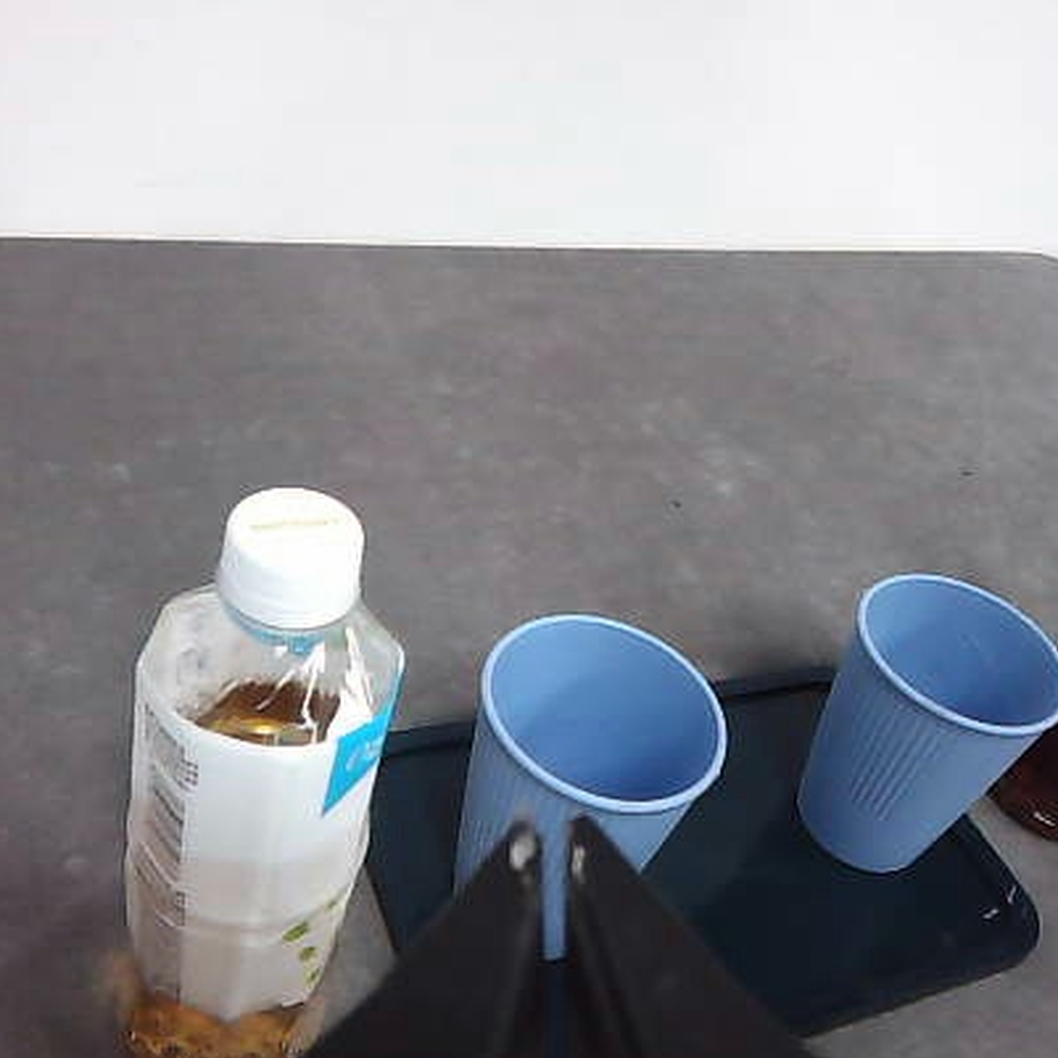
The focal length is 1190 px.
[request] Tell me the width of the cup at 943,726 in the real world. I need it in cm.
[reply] The cup at 943,726: about 7.4 cm.
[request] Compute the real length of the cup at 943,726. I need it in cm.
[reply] around 12.4 cm
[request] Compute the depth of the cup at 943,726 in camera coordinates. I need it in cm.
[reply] Looks like 44.0 cm.
